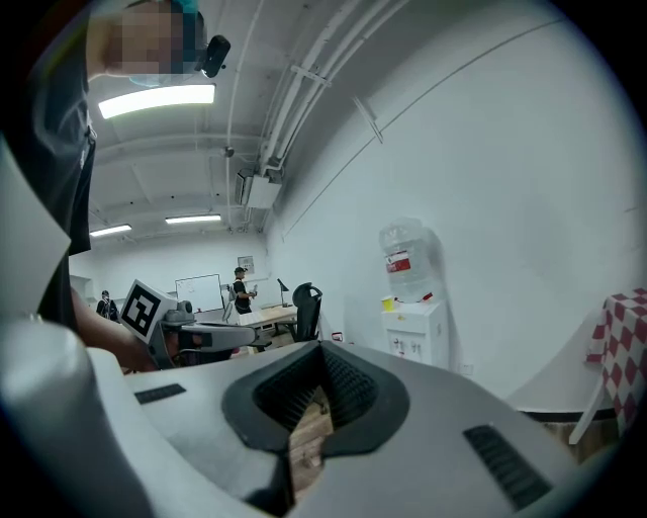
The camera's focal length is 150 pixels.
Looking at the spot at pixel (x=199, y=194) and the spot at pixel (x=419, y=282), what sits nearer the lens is the spot at pixel (x=419, y=282).
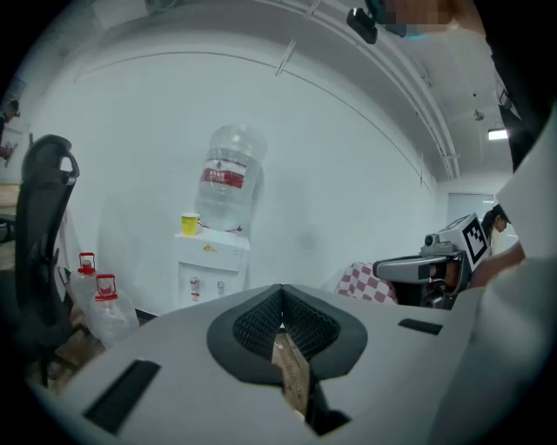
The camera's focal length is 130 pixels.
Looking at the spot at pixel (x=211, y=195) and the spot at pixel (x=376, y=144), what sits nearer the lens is the spot at pixel (x=211, y=195).
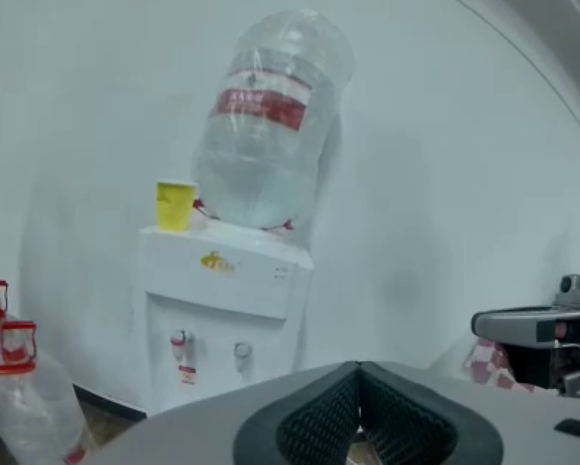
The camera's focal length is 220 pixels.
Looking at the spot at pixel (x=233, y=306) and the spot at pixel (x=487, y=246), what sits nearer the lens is the spot at pixel (x=233, y=306).
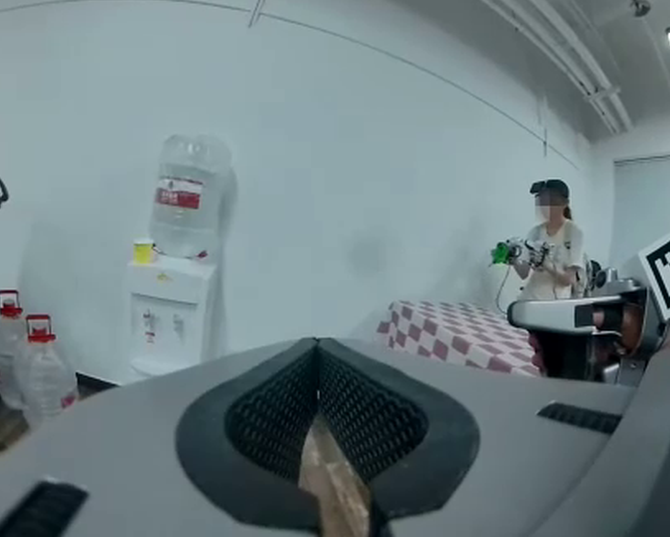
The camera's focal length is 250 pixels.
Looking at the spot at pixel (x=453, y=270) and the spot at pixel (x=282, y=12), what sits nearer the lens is the spot at pixel (x=282, y=12).
